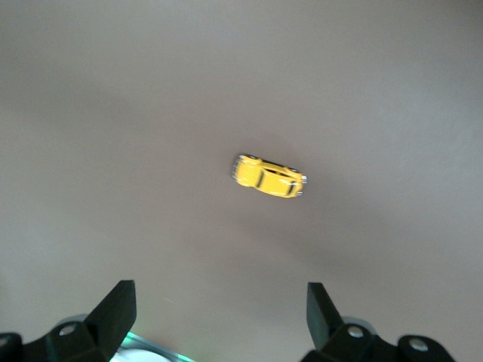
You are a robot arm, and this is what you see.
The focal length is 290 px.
1. What's the straight-line gap from fingertip to the yellow beetle car?
28.4 cm
